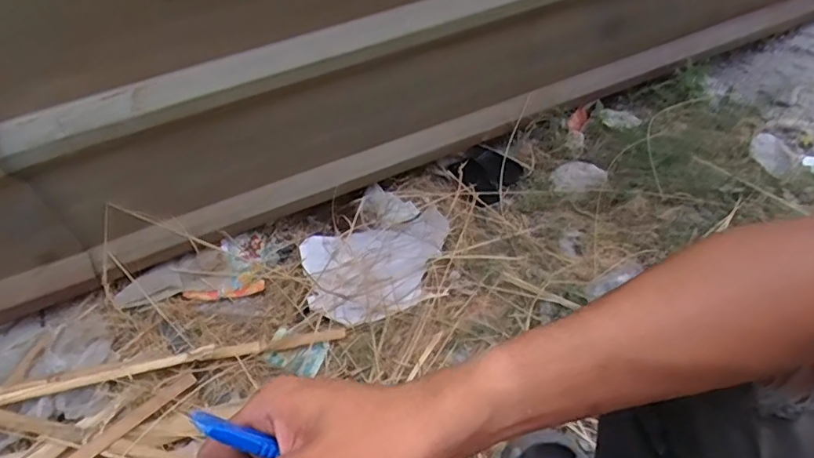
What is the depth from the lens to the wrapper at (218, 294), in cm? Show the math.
Edge pixels: (182, 297), (265, 284)
Actual size across the line of sight ≈ 14.7 cm
Size in the image = √((265 - 182)² + (297 - 284)²) = 84 px
Focal length ≈ 560 px
Depth = focal length × actual size / size in the image = 560 × 14.7 / 84 = 98.0 cm
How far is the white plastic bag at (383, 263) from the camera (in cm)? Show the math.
Edge pixels: (298, 247), (442, 247)
Actual size across the line of sight ≈ 26.2 cm
Size in the image = 442 - 298 = 144 px
Depth = focal length × actual size / size in the image = 560 × 26.2 / 144 = 101.9 cm
